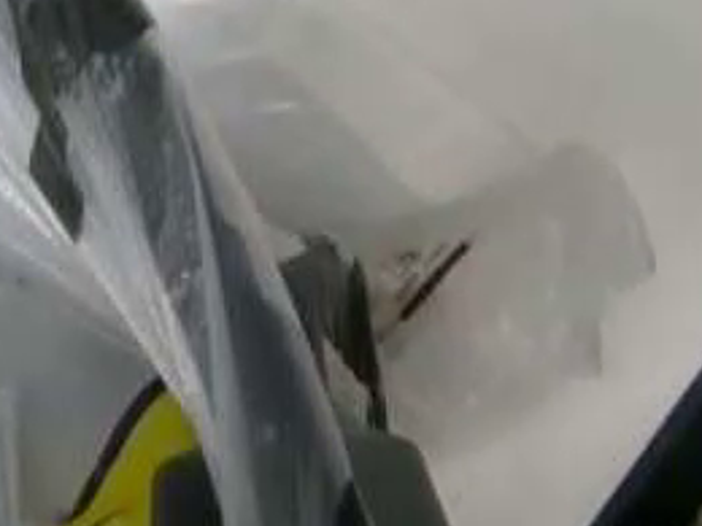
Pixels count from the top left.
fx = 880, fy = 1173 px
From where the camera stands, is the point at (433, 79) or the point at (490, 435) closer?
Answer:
Between the point at (490, 435) and the point at (433, 79), the nearer to the camera turns out to be the point at (433, 79).
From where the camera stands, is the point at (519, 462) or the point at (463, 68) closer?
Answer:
Between the point at (463, 68) and the point at (519, 462), the nearer to the camera turns out to be the point at (463, 68).
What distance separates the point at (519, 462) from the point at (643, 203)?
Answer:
Taking depth into account, the point at (519, 462) and the point at (643, 203) are 110 millimeters apart.
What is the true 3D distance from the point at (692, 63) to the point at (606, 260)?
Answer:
The vector from the point at (692, 63) to the point at (606, 260) has a length of 70 millimeters.
